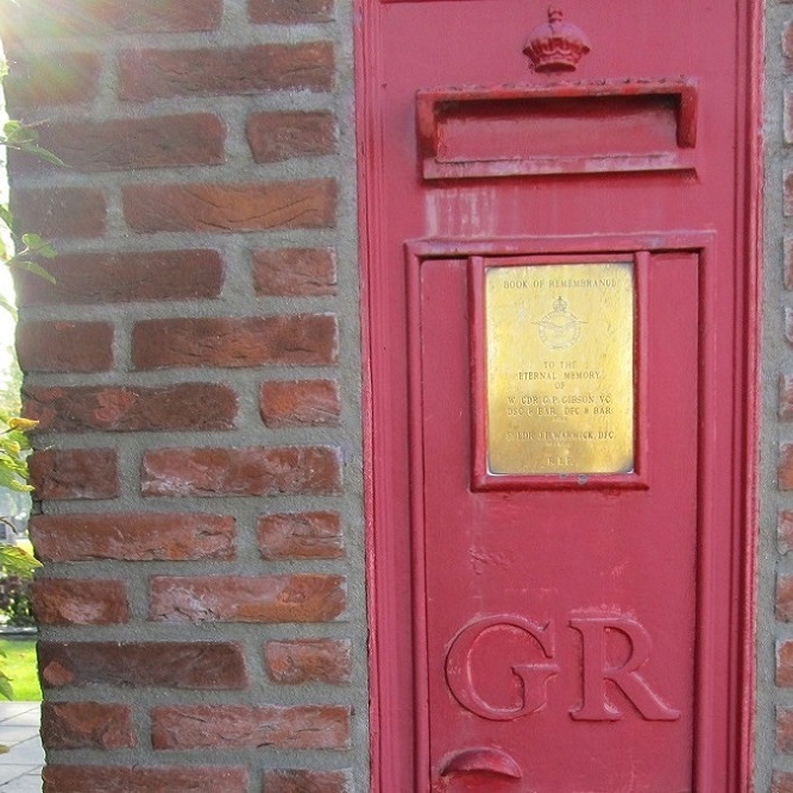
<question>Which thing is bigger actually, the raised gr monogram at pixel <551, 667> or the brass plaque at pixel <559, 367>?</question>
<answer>Between the raised gr monogram at pixel <551, 667> and the brass plaque at pixel <559, 367>, the one that would be longer end to end is the raised gr monogram.</answer>
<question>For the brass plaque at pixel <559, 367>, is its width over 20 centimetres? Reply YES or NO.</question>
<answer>NO</answer>
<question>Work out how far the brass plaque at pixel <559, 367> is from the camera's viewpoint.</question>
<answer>The depth of the brass plaque at pixel <559, 367> is 90.4 centimetres.</answer>
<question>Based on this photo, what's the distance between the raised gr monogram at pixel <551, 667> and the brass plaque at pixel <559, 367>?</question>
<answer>In the real scene, the raised gr monogram at pixel <551, 667> and the brass plaque at pixel <559, 367> are separated by 28.7 centimetres, point to point.</answer>
